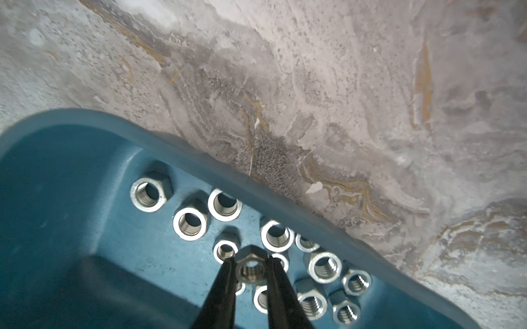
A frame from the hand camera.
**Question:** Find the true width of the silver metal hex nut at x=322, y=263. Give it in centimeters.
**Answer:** 2.6

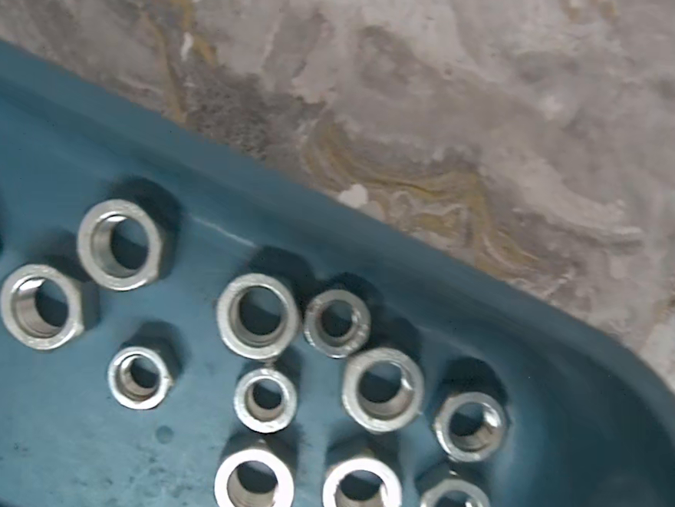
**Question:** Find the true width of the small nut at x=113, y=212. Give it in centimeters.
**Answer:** 2.5

